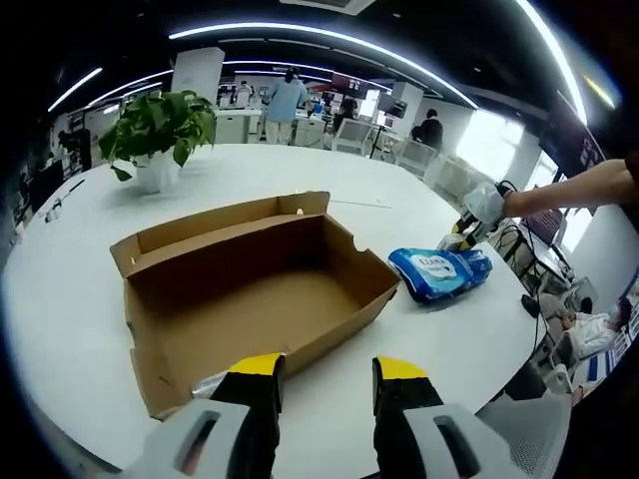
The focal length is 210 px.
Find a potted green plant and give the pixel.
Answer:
(160, 130)

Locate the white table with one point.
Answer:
(80, 299)

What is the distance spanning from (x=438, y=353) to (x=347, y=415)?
0.568ft

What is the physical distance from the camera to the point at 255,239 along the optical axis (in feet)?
0.839

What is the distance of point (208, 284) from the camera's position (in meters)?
0.244

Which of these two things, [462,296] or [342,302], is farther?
[462,296]

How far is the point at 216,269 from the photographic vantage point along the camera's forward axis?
0.790ft

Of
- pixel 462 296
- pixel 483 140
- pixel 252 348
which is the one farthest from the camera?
pixel 483 140

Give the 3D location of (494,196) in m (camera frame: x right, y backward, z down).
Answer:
(0.299, -0.280, -0.115)

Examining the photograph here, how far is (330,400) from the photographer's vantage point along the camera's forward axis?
200mm

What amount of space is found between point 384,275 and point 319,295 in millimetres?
103

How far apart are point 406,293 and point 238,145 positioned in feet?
3.182

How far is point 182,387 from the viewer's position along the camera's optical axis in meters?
0.159

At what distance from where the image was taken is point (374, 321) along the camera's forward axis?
0.297 meters

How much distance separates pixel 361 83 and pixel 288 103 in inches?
49.23

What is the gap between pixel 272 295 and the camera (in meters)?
0.288

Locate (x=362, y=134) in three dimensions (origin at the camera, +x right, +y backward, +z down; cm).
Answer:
(43.4, -232.6, -161.0)

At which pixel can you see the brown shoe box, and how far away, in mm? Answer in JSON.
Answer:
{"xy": [250, 289], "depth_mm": 285}

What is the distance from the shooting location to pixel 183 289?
217 millimetres

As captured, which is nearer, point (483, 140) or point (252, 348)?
point (252, 348)
